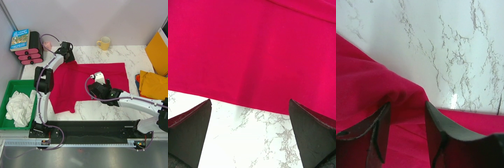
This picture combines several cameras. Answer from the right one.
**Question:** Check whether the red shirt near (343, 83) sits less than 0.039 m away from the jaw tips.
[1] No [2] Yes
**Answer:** [1]

